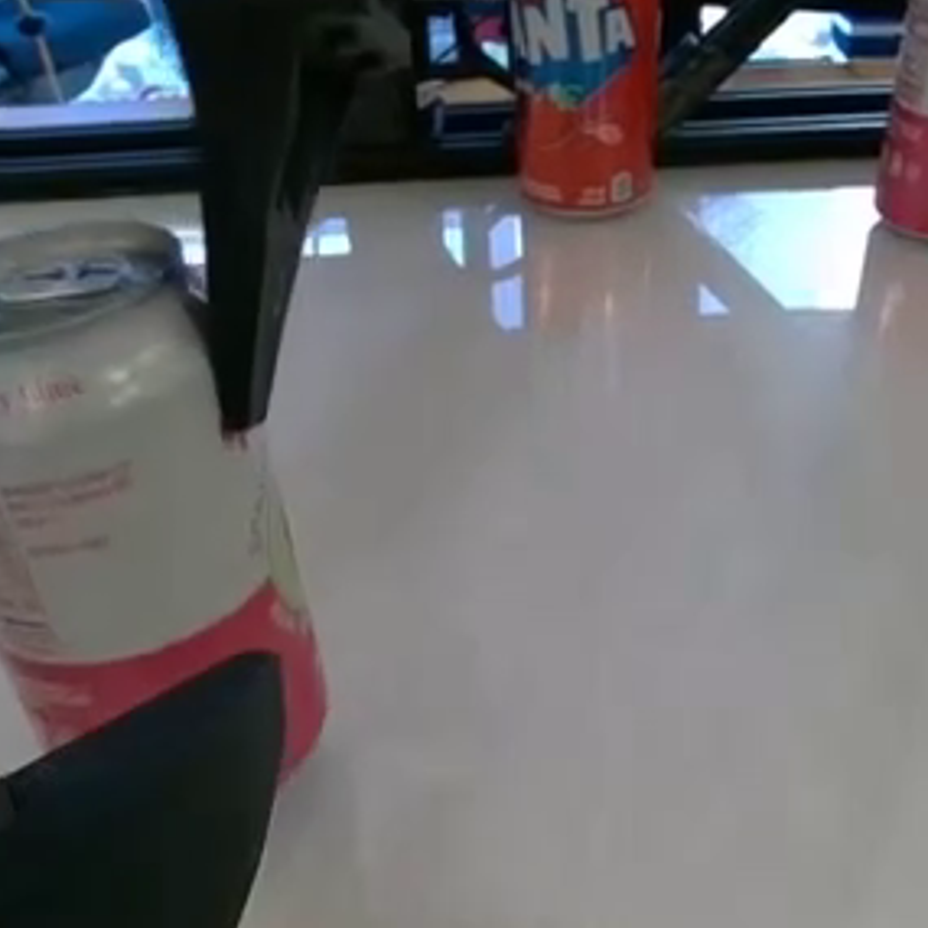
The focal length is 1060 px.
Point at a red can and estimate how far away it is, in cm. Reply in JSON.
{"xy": [587, 24], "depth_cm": 45.7}
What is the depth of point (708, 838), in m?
0.250
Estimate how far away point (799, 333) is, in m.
0.429
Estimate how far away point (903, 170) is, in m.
0.470
